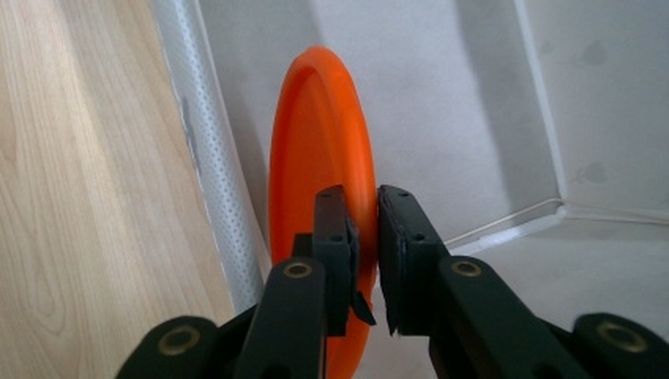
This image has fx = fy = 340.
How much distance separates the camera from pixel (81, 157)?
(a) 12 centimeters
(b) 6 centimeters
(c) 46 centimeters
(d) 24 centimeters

(d)

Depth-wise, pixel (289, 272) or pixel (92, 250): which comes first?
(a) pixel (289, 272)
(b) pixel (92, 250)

(a)

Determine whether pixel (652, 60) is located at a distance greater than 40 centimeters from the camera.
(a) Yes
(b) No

(b)

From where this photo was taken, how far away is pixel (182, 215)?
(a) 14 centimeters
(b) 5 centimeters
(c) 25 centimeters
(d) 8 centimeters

(c)

